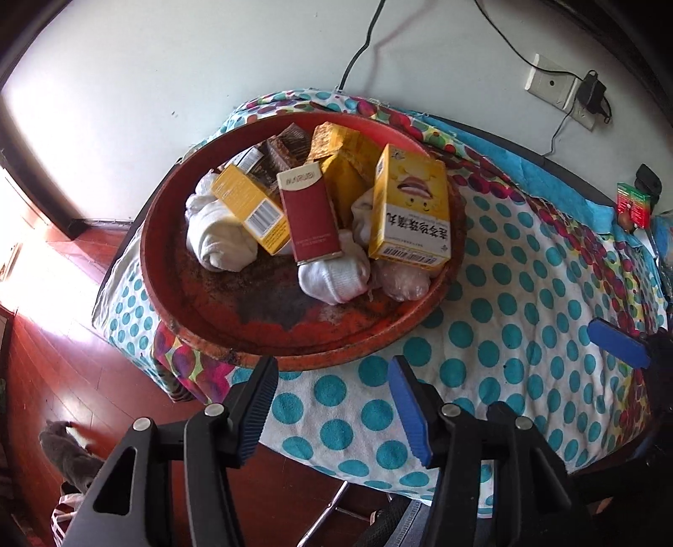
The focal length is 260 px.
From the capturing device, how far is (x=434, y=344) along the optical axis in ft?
0.652

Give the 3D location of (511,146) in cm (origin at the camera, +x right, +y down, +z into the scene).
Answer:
(33.2, -26.8, 33.7)

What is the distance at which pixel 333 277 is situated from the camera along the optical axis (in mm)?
181

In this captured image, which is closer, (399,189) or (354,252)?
(399,189)

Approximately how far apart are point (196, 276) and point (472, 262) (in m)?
0.274

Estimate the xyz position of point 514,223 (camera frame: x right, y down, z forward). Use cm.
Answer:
(22.5, -8.4, 25.3)

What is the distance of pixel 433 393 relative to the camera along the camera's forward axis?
8.6cm

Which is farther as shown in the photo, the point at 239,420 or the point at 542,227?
the point at 542,227

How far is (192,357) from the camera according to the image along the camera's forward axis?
7.71 inches

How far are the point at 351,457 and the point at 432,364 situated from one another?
97 millimetres

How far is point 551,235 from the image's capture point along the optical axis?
24.6 cm

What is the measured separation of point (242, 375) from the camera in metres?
0.191

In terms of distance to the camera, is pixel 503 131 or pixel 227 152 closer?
pixel 227 152

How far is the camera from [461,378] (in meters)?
0.185

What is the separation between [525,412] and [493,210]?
0.231m

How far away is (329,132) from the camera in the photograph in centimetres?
21.2

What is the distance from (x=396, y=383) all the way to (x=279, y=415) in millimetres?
116

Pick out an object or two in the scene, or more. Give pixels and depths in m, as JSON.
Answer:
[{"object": "large yellow box", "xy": [412, 211], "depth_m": 0.160}, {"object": "smaller yellow box", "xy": [253, 208], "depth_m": 0.185}, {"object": "rolled white sock", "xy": [335, 278], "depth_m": 0.181}, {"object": "dotted tablecloth", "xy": [505, 320], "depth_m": 0.204}, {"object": "dark red box", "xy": [311, 219], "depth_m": 0.152}, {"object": "red tray", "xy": [202, 320], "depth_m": 0.207}]
